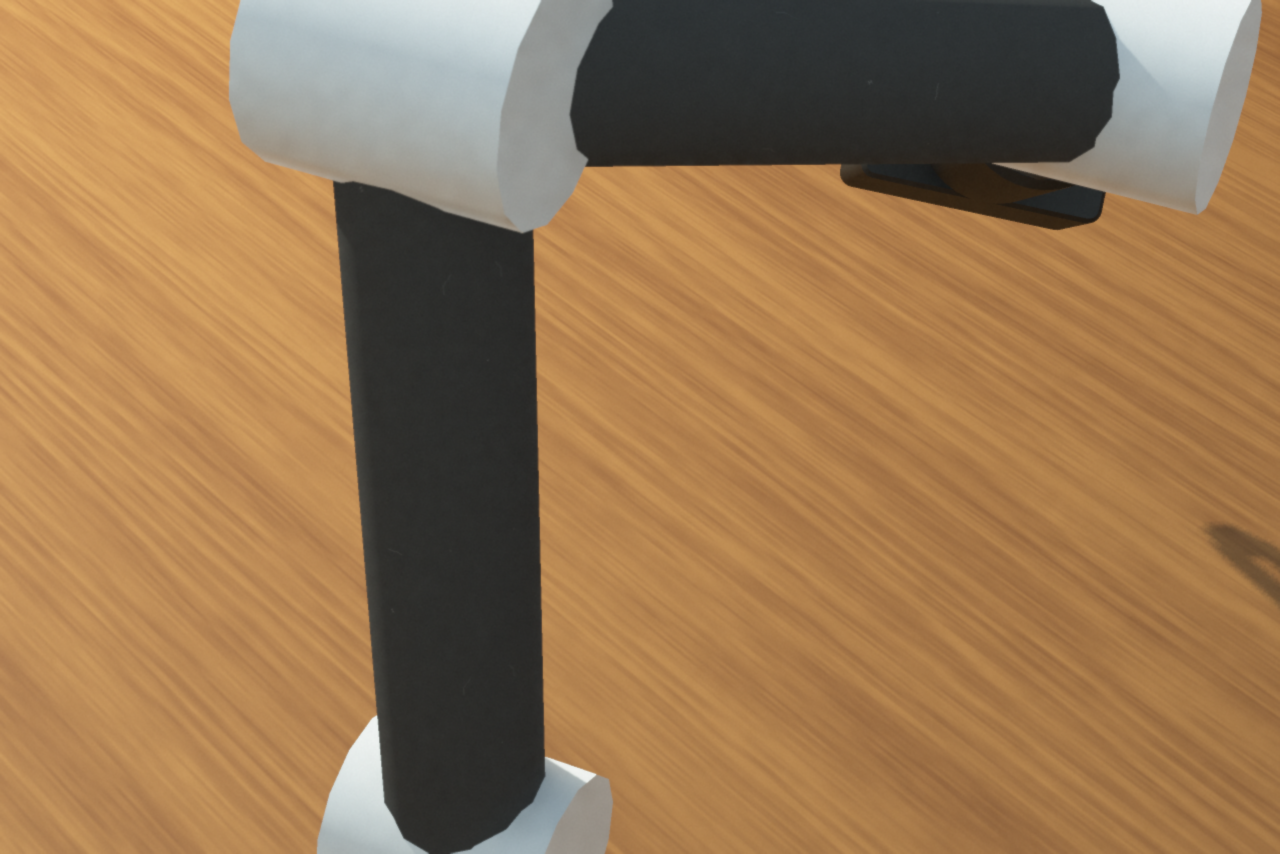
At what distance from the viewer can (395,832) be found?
2.517ft

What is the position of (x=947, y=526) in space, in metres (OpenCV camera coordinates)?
(0.128, 0.041, 1.068)

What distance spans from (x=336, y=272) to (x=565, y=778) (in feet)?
1.558

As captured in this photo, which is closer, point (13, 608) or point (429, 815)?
point (429, 815)

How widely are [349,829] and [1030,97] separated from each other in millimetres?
295

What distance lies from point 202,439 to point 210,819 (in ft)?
0.711

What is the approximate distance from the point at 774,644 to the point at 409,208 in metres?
0.440

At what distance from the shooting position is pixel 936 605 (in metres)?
1.032

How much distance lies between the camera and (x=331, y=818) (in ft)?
2.539

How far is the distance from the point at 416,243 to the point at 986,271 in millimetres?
627

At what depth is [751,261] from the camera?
1209 mm

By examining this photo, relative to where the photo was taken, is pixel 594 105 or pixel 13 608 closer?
pixel 594 105

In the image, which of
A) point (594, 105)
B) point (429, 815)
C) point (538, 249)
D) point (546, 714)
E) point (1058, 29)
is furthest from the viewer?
point (538, 249)

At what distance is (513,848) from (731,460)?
1.204 ft

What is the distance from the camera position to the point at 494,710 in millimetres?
725

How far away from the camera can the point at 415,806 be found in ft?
2.470

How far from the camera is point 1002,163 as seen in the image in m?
0.750

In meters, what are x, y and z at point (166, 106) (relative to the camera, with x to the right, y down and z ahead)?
(-0.240, -0.162, 1.304)

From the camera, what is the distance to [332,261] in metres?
1.204

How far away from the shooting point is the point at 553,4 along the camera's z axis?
0.583m

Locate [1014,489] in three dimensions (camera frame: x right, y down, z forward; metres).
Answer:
(0.158, 0.026, 1.087)

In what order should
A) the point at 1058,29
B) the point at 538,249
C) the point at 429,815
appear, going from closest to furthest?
the point at 1058,29
the point at 429,815
the point at 538,249

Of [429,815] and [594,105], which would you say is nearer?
[594,105]
